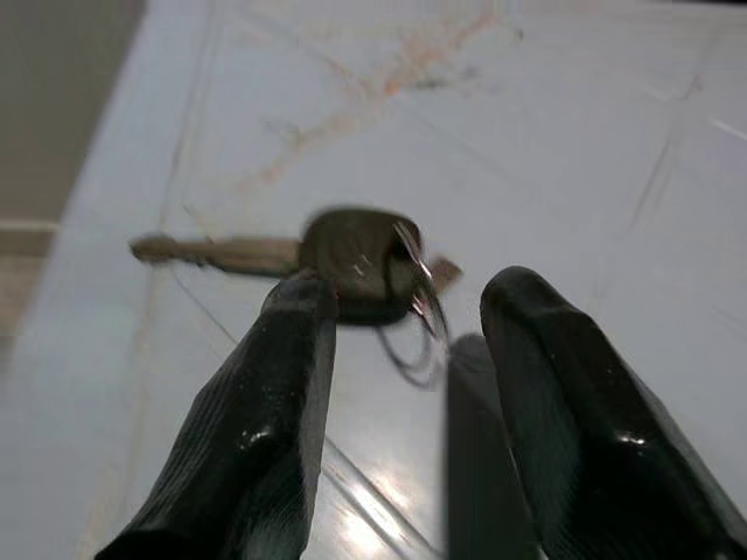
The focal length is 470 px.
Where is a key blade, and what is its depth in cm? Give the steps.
Location: (239, 256)
Edges: (132, 252), (296, 257)
Apparent span = sqrt((296 - 132)^2 + (257 - 252)^2) = 164 px
Actual span ≈ 4.5 cm
Distance = focal length * actual span / apparent span = 470 * 4.5 / 164 = 12.9 cm
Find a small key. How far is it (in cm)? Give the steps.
Location: (351, 245)
Edges: (140, 238), (415, 273)
Apparent span = sqrt((415 - 140)^2 + (273 - 238)^2) = 277 px
Actual span ≈ 7.7 cm
Distance = focal length * actual span / apparent span = 470 * 7.7 / 277 = 13.1 cm
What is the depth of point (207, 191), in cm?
14.7
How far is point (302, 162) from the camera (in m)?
0.161
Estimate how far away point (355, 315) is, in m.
0.123
